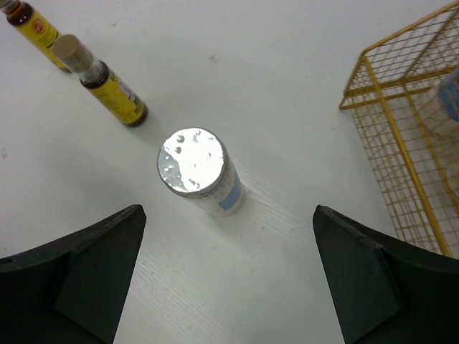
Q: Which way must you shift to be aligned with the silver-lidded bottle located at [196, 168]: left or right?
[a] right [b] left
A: [b] left
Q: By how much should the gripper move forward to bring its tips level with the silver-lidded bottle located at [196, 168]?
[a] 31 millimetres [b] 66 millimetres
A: [b] 66 millimetres
